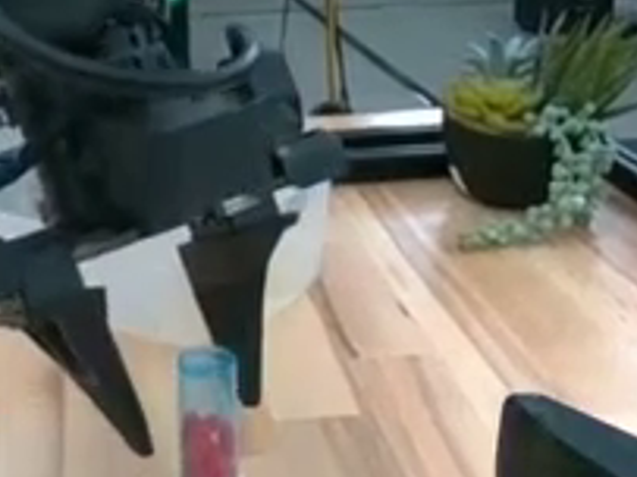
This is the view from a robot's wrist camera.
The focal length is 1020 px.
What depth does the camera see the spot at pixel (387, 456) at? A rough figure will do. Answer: About 17 inches.
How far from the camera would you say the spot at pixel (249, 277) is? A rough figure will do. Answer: Roughly 16 inches.
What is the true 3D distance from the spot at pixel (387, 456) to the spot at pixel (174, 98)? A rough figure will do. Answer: Close to 7 inches.
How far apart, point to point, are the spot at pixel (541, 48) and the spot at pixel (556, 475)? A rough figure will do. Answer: About 26 inches, straight-line.
